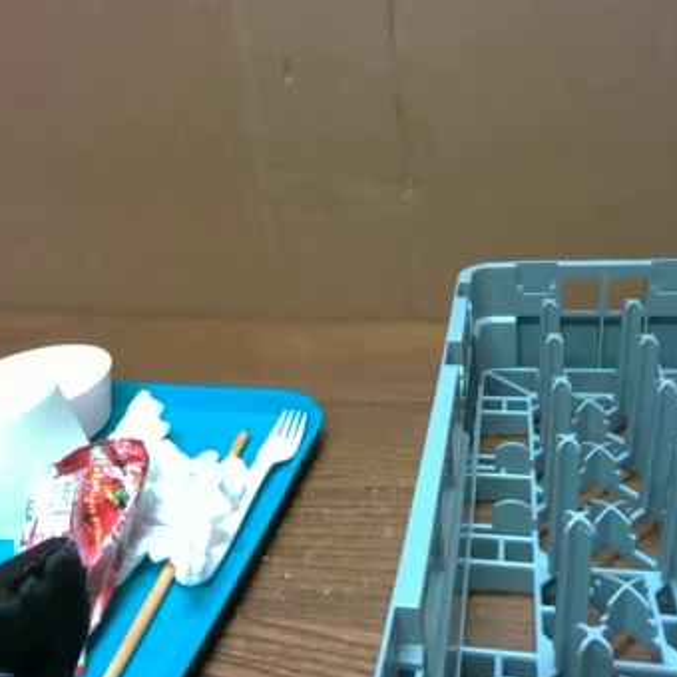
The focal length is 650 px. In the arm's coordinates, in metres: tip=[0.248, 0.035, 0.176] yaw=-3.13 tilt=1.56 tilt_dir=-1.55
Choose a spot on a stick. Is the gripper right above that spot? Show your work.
Stick: at (154, 598)
Going straight down, the gripper lands: below the picture
Gap right in the picture ≈ -0.135 m
Gap up in the picture ≈ 0.169 m
Picture right, in the arm's axes = (cos(yaw), sin(yaw)) = (cos(-3.13), sin(-3.13)) = (-1.000, -0.012)
Picture up, in the arm's axes = (-sin(yaw), cos(yaw)) = (0.012, -1.000)
Move = gap right × picture right + gap up × picture up = -0.135 × (-1.000, -0.012) + 0.169 × (0.012, -1.000) = (0.137, -0.167) m
New position = tip + move = (0.248, 0.035) + (0.137, -0.167) = (0.385, -0.132) m
Distance to move = √(0.137² + (-0.167)²) = 0.216 m
Lined up (within 0.02 m)? 0.216 ≥ 0.02, so no
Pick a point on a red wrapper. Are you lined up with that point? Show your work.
Red wrapper: at (84, 508)
Going straight down, the gripper lands: below the picture
Gap right in the picture ≈ -0.180 m
Gap up in the picture ≈ 0.204 m
Picture right, in the arm's axes = (cos(yaw), sin(yaw)) = (cos(-3.13), sin(-3.13)) = (-1.000, -0.012)
Picture up, in the arm's axes = (-sin(yaw), cos(yaw)) = (0.012, -1.000)
Move = gap right × picture right + gap up × picture up = -0.180 × (-1.000, -0.012) + 0.204 × (0.012, -1.000) = (0.182, -0.202) m
New position = tip + move = (0.248, 0.035) + (0.182, -0.202) = (0.430, -0.167) m
Distance to move = √(0.182² + (-0.202)²) = 0.272 m
Lined up (within 0.02 m)? 0.272 ≥ 0.02, so no
